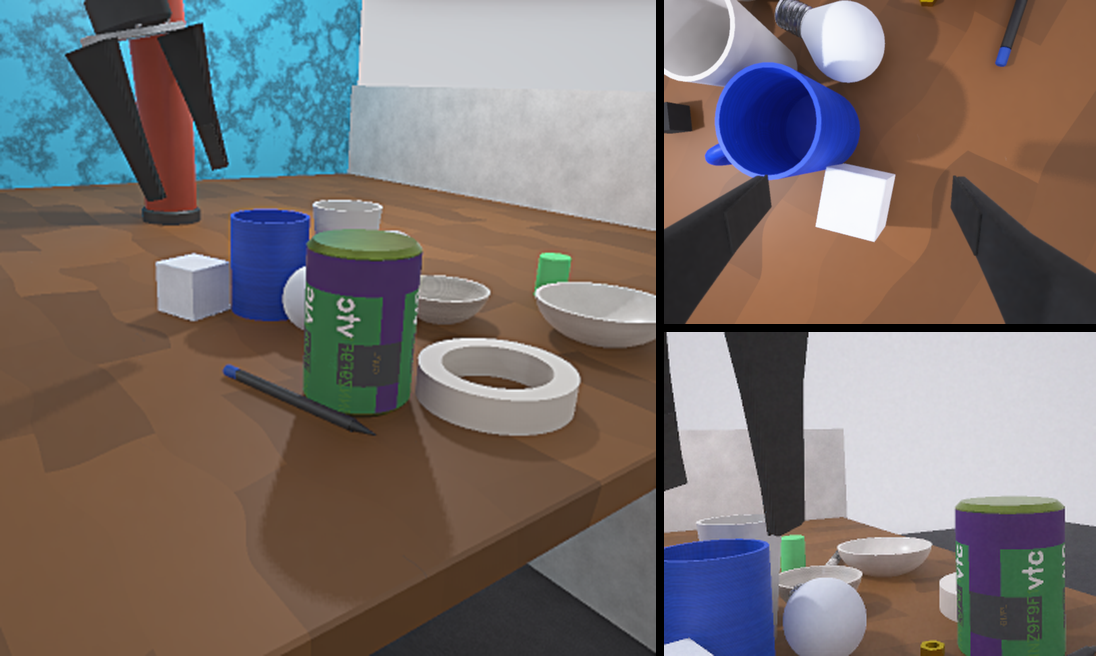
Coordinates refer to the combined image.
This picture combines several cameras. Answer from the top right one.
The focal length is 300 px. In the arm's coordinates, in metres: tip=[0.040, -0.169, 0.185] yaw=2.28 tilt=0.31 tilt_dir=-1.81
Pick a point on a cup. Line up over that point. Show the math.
Cup: at (708, 39)
Where the gripper would land: (896, 170)
Error right in the picture ≈ -0.138 m
Error up in the picture ≈ 0.103 m
Picture right, in the arm's axes = (cos(yaw), sin(yaw)) = (cos(2.28), sin(2.28)) = (-0.651, 0.759)
Picture up, in the arm's axes = (-sin(yaw), cos(yaw)) = (-0.759, -0.651)
Move = error right * picture right + error up * picture up = -0.138 * (-0.651, 0.759) + 0.103 * (-0.759, -0.651) = (0.012, -0.172) m
Goal = tip + move = (0.040, -0.169) + (0.012, -0.172) = (0.052, -0.341) m
Distance to move = sqrt(0.012^2 + (-0.172)^2) = 0.172 m
Lined up already (within 0.02 m)? 0.172 >= 0.02, so no
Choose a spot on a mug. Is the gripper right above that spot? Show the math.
Mug: at (781, 123)
Where the gripper would land: (896, 170)
Error right in the picture ≈ -0.102 m
Error up in the picture ≈ 0.042 m
Picture right, in the arm's axes = (cos(yaw), sin(yaw)) = (cos(2.28), sin(2.28)) = (-0.651, 0.759)
Picture up, in the arm's axes = (-sin(yaw), cos(yaw)) = (-0.759, -0.651)
Move = error right * picture right + error up * picture up = -0.102 * (-0.651, 0.759) + 0.042 * (-0.759, -0.651) = (0.035, -0.105) m
Goal = tip + move = (0.040, -0.169) + (0.035, -0.105) = (0.075, -0.274) m
Distance to move = sqrt(0.035^2 + (-0.105)^2) = 0.111 m
Lined up (within 0.02 m)? 0.111 >= 0.02, so no
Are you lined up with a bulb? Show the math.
Bulb: at (836, 36)
Where the gripper would land: (896, 170)
Error right in the picture ≈ -0.034 m
Error up in the picture ≈ 0.097 m
Picture right, in the arm's axes = (cos(yaw), sin(yaw)) = (cos(2.28), sin(2.28)) = (-0.651, 0.759)
Picture up, in the arm's axes = (-sin(yaw), cos(yaw)) = (-0.759, -0.651)
Move = error right * picture right + error up * picture up = -0.034 * (-0.651, 0.759) + 0.097 * (-0.759, -0.651) = (-0.051, -0.089) m
Goal = tip + move = (0.040, -0.169) + (-0.051, -0.089) = (-0.011, -0.258) m
Distance to move = sqrt((-0.051)^2 + (-0.089)^2) = 0.103 m
Lined up (within 0.02 m)? 0.103 >= 0.02, so no
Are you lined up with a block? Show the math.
Block: at (855, 201)
Where the gripper would land: (896, 170)
Error right in the picture ≈ -0.024 m
Error up in the picture ≈ -0.019 m
Picture right, in the arm's axes = (cos(yaw), sin(yaw)) = (cos(2.28), sin(2.28)) = (-0.651, 0.759)
Picture up, in the arm's axes = (-sin(yaw), cos(yaw)) = (-0.759, -0.651)
Move = error right * picture right + error up * picture up = -0.024 * (-0.651, 0.759) + (-0.019) * (-0.759, -0.651) = (0.030, -0.006) m
Goal = tip + move = (0.040, -0.169) + (0.030, -0.006) = (0.070, -0.175) m
Distance to move = sqrt(0.030^2 + (-0.006)^2) = 0.031 m
Lined up (within 0.02 m)? 0.031 >= 0.02, so no
